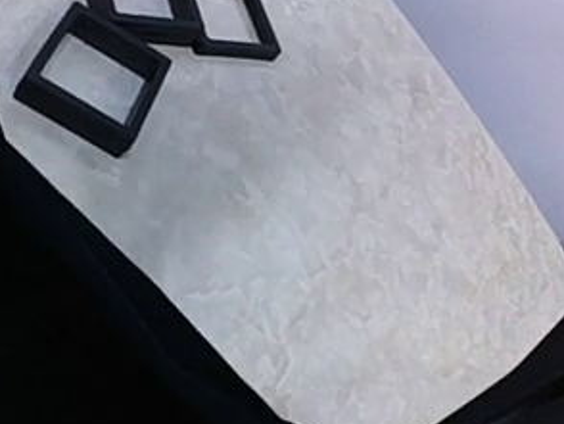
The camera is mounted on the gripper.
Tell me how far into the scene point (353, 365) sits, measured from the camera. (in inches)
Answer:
Roughly 15.9 inches
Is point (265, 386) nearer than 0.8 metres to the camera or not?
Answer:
Yes
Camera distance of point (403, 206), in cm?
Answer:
Roughly 50.0 centimetres
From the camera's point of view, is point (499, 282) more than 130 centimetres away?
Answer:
No
